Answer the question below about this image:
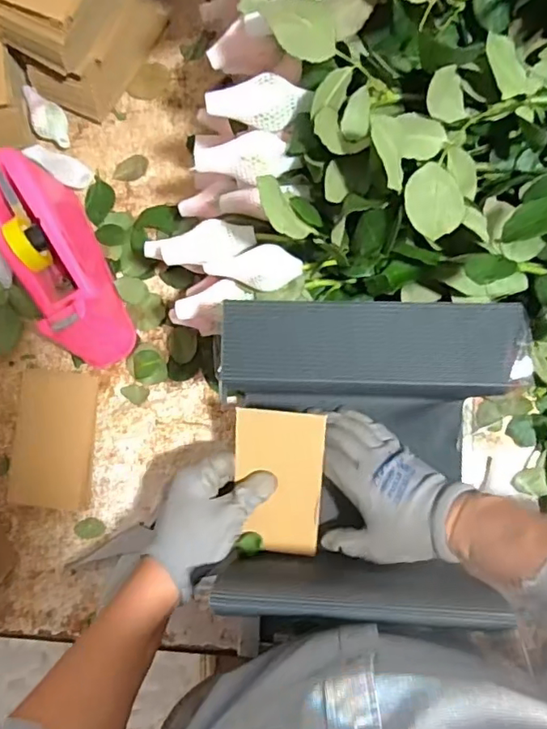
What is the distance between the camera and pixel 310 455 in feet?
1.594

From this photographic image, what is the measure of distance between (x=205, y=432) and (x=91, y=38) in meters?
0.409

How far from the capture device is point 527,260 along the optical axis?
0.435 meters

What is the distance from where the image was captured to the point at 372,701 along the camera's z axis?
0.909 ft

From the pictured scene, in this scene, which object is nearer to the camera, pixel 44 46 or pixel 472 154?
pixel 472 154

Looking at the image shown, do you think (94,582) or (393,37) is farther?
(94,582)

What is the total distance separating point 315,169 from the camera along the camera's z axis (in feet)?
1.355

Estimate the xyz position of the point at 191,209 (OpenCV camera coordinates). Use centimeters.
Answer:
(-8.1, -15.1, 55.5)

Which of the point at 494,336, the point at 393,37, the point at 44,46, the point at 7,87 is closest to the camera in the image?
the point at 494,336

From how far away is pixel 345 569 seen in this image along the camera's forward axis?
478 mm

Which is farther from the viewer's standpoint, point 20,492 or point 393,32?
point 20,492

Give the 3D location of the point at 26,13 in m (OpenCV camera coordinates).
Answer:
(-0.227, -0.321, 0.525)

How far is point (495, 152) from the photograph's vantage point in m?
0.434

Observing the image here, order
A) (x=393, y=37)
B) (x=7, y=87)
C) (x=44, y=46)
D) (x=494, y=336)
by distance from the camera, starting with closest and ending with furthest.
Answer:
(x=494, y=336), (x=393, y=37), (x=44, y=46), (x=7, y=87)

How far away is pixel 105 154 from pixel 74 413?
0.287 meters

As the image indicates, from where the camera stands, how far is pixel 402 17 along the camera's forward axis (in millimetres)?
407

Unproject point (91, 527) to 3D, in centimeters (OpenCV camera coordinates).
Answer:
(-18.9, 17.3, 56.2)

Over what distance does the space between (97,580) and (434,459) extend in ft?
1.199

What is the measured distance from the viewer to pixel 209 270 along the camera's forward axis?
0.469 m

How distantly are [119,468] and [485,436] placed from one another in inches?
14.88

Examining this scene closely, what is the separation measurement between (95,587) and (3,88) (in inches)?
20.88

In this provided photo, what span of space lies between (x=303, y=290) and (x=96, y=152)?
31.7cm

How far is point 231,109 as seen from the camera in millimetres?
420
